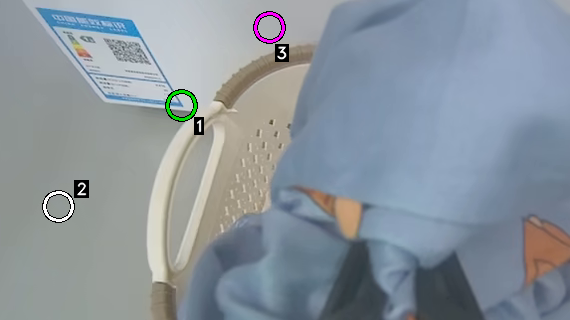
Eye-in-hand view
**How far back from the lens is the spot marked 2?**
46.1 cm

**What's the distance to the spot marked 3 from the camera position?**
33.5 cm

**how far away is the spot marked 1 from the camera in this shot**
45.4 cm

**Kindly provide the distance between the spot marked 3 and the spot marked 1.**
14.7 cm

